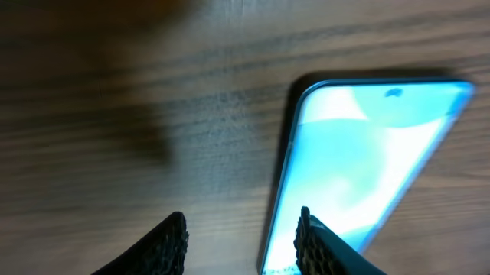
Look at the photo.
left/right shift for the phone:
right by 52 mm
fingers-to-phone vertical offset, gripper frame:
up by 33 mm
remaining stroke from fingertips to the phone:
23 mm
